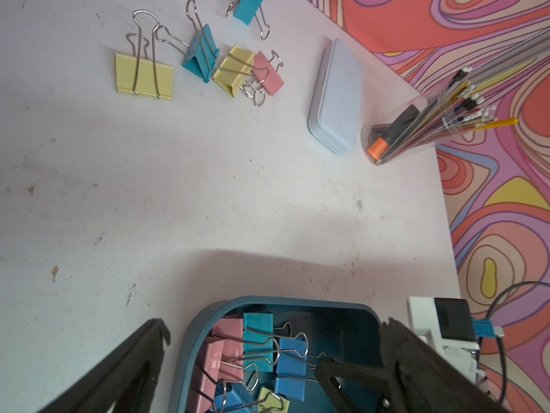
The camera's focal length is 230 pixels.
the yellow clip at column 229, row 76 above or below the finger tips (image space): above
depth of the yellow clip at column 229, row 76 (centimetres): 28.3
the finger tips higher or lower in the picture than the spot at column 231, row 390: higher
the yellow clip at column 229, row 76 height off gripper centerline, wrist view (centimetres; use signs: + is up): 9.0
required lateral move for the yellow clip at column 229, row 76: left
